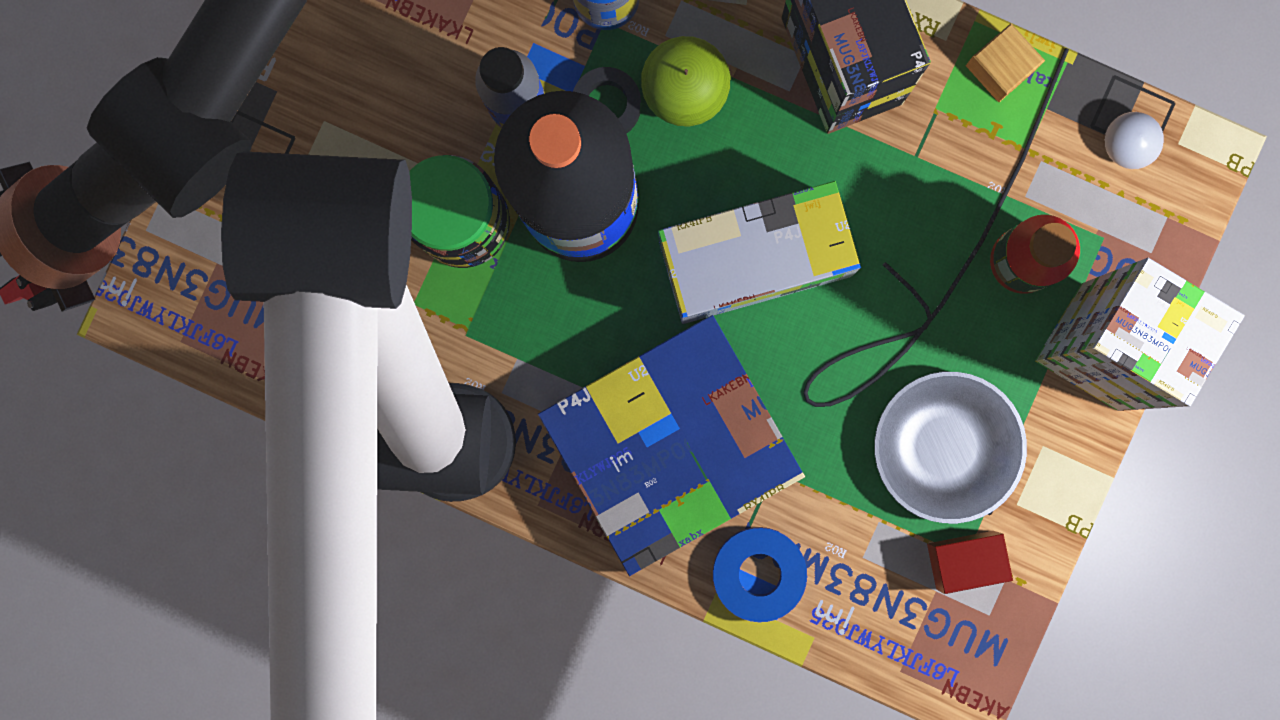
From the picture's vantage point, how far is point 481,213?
1307mm

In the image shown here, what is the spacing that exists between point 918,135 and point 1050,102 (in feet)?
0.34

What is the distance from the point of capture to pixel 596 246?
133.7 centimetres

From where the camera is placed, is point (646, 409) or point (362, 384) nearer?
point (362, 384)

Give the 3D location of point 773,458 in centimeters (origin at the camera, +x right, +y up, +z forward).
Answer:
(9.8, -7.2, 136.4)

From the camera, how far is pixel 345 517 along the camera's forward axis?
33.99 inches

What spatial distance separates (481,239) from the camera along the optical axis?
4.348 ft

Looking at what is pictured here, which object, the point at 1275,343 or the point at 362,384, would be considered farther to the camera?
the point at 1275,343

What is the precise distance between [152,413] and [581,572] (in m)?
0.50

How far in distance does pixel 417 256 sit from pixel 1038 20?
920 mm

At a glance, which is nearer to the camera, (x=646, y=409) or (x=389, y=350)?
(x=389, y=350)

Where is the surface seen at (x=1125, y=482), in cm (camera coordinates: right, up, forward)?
(52.8, -13.3, 202.9)

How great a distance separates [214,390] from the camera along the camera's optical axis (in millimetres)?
1427

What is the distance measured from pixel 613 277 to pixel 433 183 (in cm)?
18.0

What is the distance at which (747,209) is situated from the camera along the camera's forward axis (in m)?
1.35

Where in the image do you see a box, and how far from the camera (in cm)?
(758, 252), 134.6 cm

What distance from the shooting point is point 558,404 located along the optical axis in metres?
1.37

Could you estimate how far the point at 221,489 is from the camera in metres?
2.05
